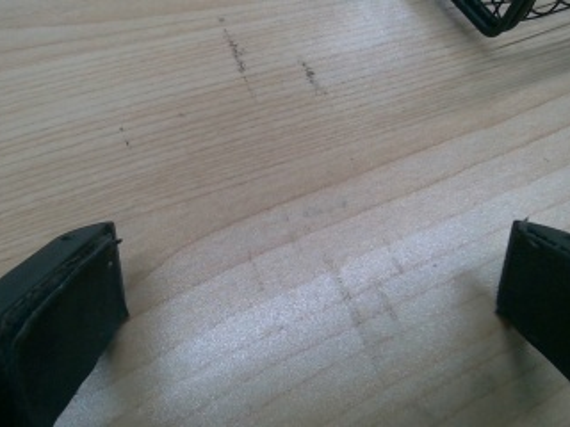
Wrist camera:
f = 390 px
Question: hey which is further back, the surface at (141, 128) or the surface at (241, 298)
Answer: the surface at (141, 128)

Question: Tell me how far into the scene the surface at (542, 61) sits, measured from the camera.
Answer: 5.5 inches

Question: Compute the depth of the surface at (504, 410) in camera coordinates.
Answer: 3.6 inches

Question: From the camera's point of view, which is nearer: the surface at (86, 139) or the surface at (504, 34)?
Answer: the surface at (86, 139)

